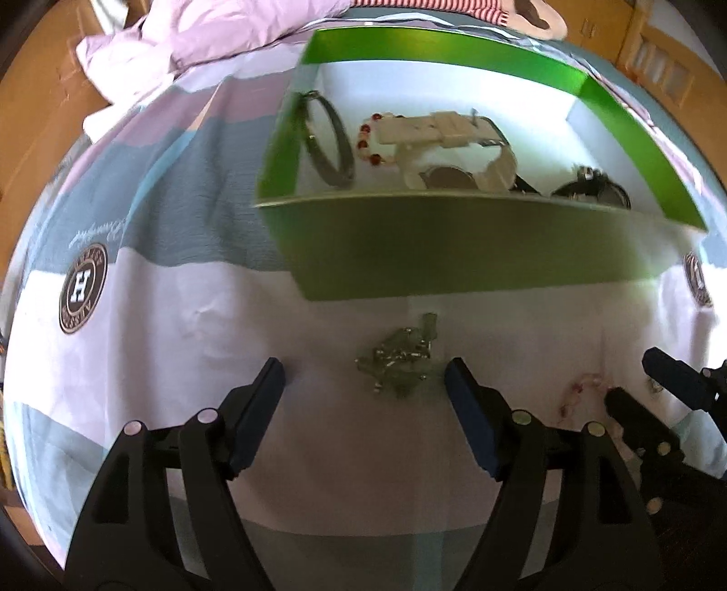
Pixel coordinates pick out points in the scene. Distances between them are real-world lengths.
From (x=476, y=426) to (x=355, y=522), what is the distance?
0.233 ft

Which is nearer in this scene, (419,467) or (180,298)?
(419,467)

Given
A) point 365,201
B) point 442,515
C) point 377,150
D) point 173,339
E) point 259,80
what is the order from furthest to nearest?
point 259,80, point 377,150, point 173,339, point 442,515, point 365,201

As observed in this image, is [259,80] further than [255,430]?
Yes

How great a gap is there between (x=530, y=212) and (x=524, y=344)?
75 millimetres

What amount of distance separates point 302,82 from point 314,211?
0.104 meters

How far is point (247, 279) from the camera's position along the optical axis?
0.449 feet

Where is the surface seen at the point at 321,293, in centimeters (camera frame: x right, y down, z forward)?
(-1.9, 0.2, 12.5)

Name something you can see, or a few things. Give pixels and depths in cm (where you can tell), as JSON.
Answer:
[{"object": "green bracelet", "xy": [402, 364]}, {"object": "bedspread", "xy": [191, 346], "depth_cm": 12.3}]

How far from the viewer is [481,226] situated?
81 millimetres

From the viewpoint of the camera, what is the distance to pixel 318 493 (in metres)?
0.096

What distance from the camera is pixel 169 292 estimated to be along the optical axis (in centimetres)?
13.4

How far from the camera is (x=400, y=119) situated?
0.357 feet

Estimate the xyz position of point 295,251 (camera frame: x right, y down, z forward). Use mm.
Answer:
(-23, -13, 91)

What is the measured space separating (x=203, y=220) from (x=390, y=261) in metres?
0.127

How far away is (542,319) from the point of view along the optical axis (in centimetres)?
12.6

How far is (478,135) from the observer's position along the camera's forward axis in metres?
0.103

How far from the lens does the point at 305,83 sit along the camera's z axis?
12.5cm
